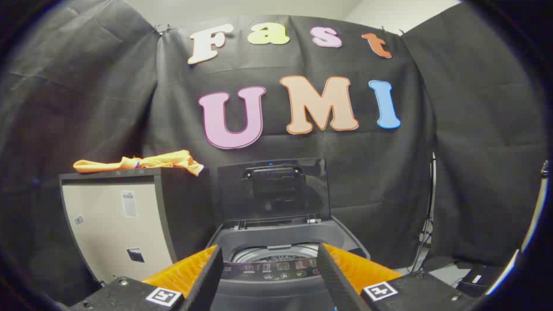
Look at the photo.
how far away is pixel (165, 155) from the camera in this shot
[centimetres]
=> 42.6 cm
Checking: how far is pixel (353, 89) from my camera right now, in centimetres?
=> 84.8 cm
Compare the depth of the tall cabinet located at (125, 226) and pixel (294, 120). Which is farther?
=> Pixel (294, 120)
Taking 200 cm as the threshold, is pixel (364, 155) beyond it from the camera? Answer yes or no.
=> No
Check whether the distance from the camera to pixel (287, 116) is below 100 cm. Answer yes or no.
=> Yes
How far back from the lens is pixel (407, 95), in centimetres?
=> 85.9 cm
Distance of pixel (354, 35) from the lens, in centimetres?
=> 88.3 cm
